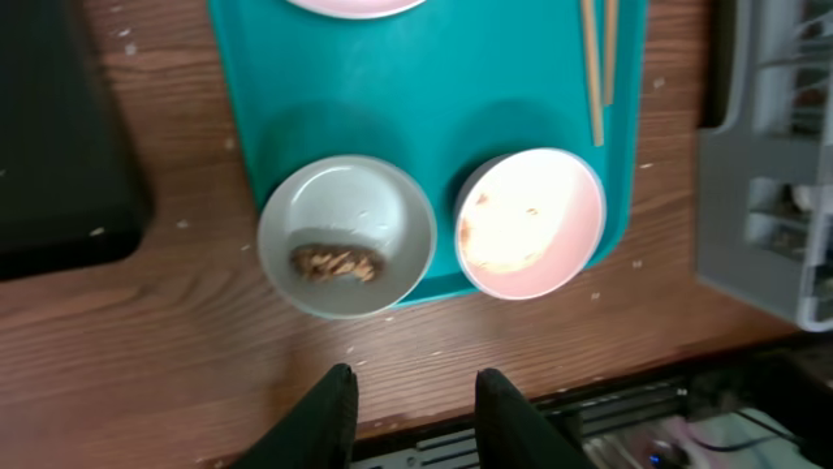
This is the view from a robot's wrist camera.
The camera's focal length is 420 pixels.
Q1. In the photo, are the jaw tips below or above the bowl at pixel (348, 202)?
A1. below

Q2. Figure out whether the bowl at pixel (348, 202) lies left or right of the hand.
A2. left

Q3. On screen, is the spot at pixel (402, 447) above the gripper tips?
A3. no

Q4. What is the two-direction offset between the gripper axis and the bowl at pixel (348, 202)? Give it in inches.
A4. left 2.1, down 1.9

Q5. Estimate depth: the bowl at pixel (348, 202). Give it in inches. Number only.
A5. 12.8

